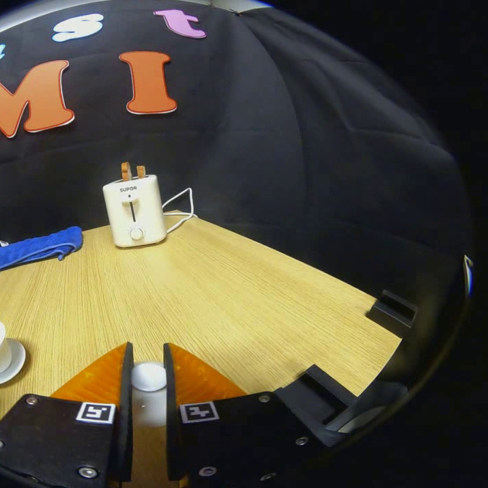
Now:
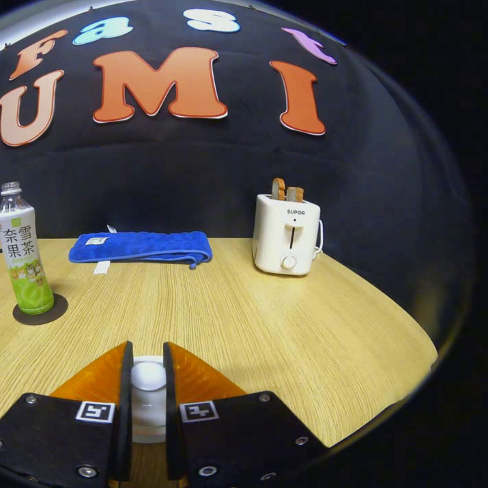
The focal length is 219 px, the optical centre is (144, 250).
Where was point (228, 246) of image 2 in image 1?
[102, 233]
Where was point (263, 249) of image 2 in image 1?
[113, 228]
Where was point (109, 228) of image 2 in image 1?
[1, 243]
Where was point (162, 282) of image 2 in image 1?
[34, 277]
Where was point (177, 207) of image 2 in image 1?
[49, 211]
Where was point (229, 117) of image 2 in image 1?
[76, 120]
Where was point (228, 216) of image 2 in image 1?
[95, 207]
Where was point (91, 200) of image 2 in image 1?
out of view
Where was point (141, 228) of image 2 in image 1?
[26, 236]
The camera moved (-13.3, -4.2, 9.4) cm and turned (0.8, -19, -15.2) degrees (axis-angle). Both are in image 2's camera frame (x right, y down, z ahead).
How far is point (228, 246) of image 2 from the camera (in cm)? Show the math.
In image 1: (102, 233)
Lens distortion: too large to triangulate
Depth by eye ≈ 59.9 cm
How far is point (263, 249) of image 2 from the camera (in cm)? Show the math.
In image 1: (113, 228)
Lens distortion: too large to triangulate
Depth by eye ≈ 40.8 cm
